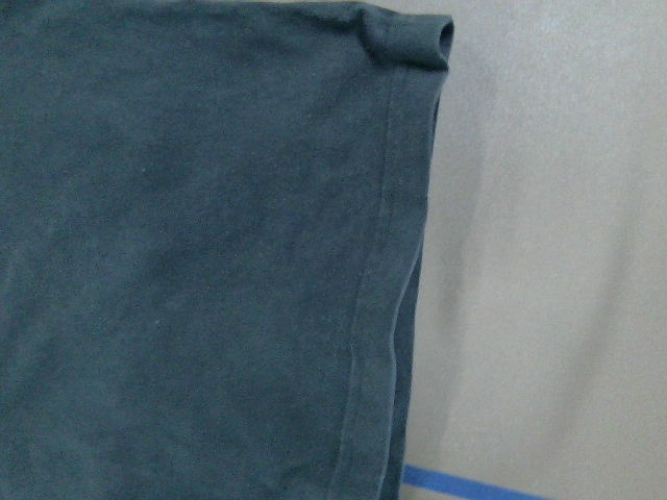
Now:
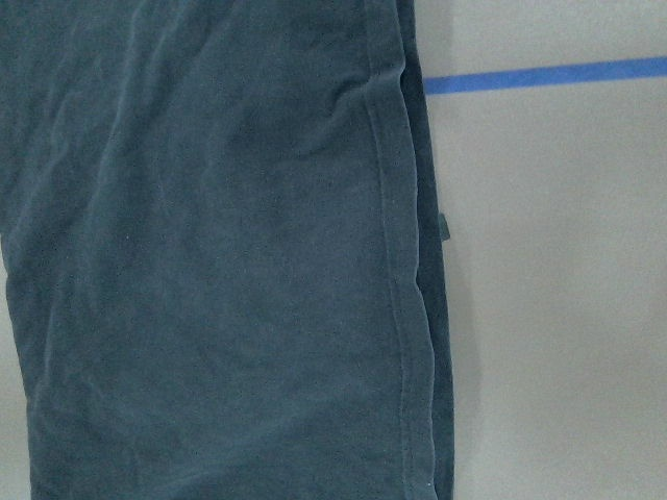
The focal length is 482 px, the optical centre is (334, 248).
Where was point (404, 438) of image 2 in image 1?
out of view
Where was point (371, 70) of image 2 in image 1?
[338, 450]
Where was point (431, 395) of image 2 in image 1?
out of view
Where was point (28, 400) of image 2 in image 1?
out of view
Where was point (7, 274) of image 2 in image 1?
out of view
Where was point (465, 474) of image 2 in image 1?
out of view
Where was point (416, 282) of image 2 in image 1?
out of view
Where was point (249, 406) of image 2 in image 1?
out of view
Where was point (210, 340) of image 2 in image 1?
out of view
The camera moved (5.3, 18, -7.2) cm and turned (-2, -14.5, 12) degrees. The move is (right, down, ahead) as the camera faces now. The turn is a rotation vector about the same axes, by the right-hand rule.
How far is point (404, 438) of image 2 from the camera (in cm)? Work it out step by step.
Match in image 1: out of view, so can't triangulate
Depth ≈ 30.3 cm
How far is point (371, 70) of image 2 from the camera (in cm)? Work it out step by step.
Match in image 1: (338, 450)
Lens distortion: small
Without the rotation = (338, 450) rotated by (2, 14.5, -12) degrees = (504, 421)
Parallax in y = 421 - 70 = 351 px
Pixels from centre = 421 - 248 = 173 px
Depth = (focal length * move down - pixels from centre * move ahead) / parallax = (482 * 18 - 173 * (-7.2)) / 351 = (8676 - (-1245.6)) / 351 = 9921.6 / 351 = 28.3 cm
